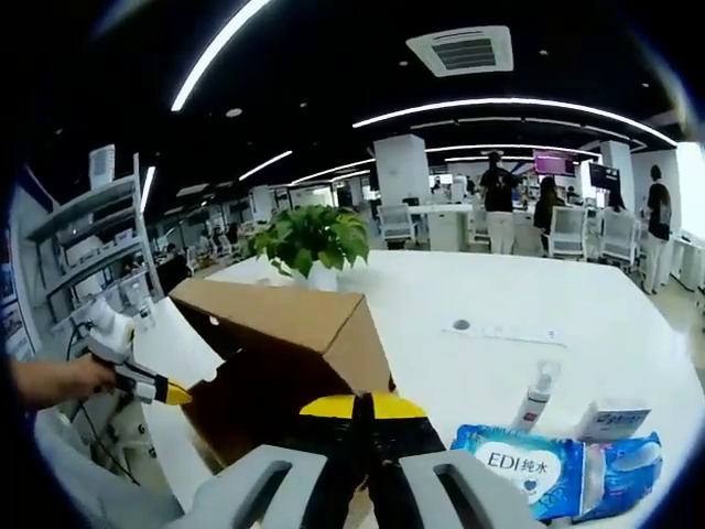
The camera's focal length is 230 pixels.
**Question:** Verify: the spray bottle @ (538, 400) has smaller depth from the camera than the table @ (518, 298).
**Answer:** Yes

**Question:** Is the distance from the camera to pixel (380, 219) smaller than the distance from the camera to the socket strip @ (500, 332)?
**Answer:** No

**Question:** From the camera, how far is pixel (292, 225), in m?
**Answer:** Approx. 0.585 m

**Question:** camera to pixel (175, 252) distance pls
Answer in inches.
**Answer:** Approx. 151.8 in

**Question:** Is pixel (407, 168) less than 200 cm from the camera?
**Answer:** No

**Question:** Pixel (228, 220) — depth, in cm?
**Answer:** Approx. 528.9 cm

